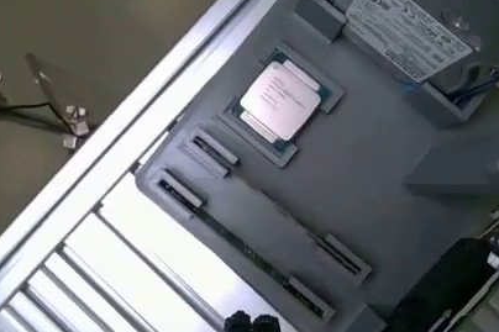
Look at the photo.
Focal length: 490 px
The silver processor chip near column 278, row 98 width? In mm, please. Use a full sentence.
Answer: The silver processor chip near column 278, row 98 is approximately 42 mm in width.
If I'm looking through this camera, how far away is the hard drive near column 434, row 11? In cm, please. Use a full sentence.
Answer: The hard drive near column 434, row 11 appears at a camera distance of 22.2 cm.
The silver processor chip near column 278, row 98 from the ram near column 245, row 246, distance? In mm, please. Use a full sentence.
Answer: In the real scene, the silver processor chip near column 278, row 98 and the ram near column 245, row 246 are separated by 100 mm, point to point.
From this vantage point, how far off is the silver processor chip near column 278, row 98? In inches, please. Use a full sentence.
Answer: From the viewpoint of this photo, the silver processor chip near column 278, row 98 is 12.4 in away.
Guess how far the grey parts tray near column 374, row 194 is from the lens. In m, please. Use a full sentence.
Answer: The grey parts tray near column 374, row 194 sits 0.323 m from the camera.
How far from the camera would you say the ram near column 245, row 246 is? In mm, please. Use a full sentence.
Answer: Relative to the camera, the ram near column 245, row 246 sits at a depth of 328 mm.
